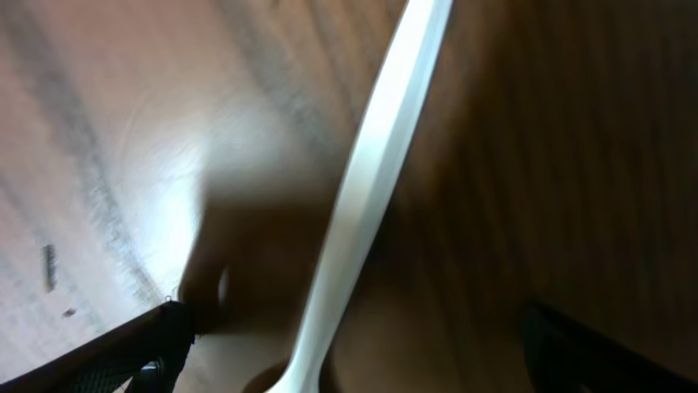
<question>what depth is the spot at pixel (337,71) at
(in cm)</question>
<answer>7.9 cm</answer>
<question>Give the depth of the spot at pixel (251,285) relative to the camera. (in cm)</question>
<answer>9.4 cm</answer>
<question>how far away is the spot at pixel (267,116) from the camera in this shot
(in cm)</question>
<answer>8.2 cm</answer>
<question>From the camera, how far is the spot at pixel (39,246)? (in cm)</question>
<answer>9.2 cm</answer>
<question>For this image, determine the depth of the spot at pixel (192,223). (in cm)</question>
<answer>8.9 cm</answer>
<question>What is the direct line distance between the spot at pixel (39,246) and the spot at pixel (500,84)? (in cm)</question>
<answer>12.2 cm</answer>
<question>The spot at pixel (500,84) — depth? (in cm)</question>
<answer>7.9 cm</answer>
